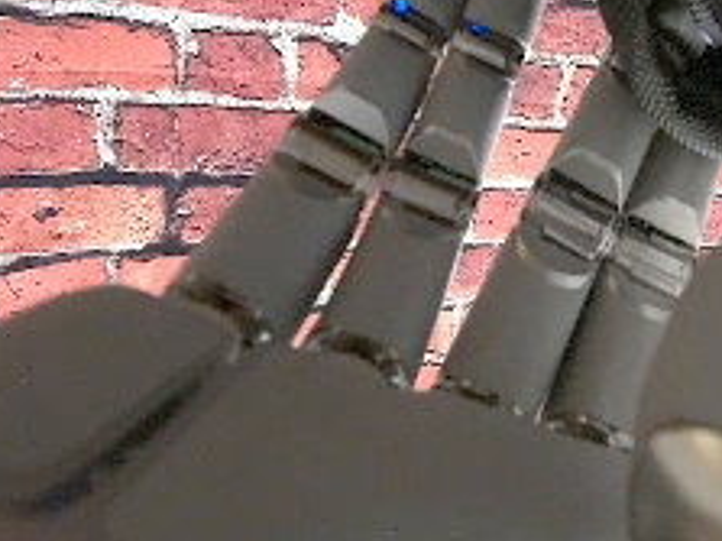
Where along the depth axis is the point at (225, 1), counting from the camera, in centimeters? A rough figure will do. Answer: 68
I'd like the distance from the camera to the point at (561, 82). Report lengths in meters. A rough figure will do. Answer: 0.76
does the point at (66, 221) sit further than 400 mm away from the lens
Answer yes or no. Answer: Yes
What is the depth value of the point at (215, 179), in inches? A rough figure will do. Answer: 30
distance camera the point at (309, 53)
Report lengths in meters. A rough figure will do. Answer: 0.71
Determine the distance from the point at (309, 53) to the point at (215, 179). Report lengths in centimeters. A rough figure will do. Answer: 14
